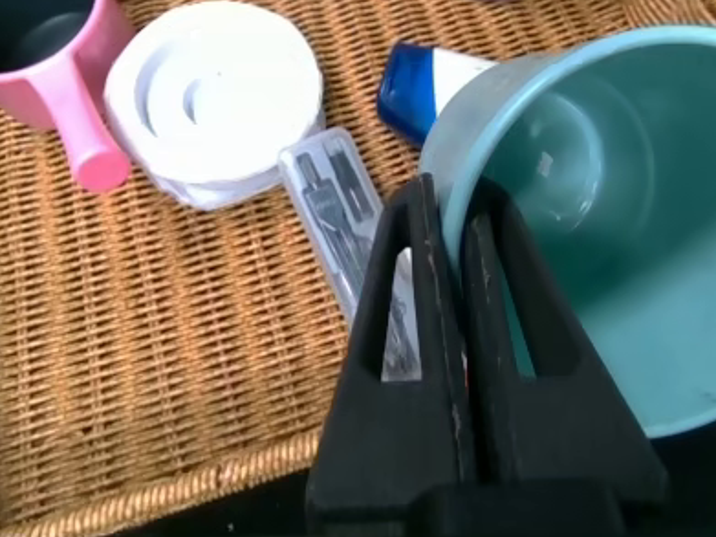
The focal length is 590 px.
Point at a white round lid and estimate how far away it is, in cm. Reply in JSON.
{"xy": [216, 90], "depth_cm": 29.6}
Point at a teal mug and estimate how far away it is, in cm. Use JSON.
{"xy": [682, 219], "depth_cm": 16.1}
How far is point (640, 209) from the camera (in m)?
0.17
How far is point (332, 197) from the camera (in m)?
0.27
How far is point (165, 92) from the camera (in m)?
0.29
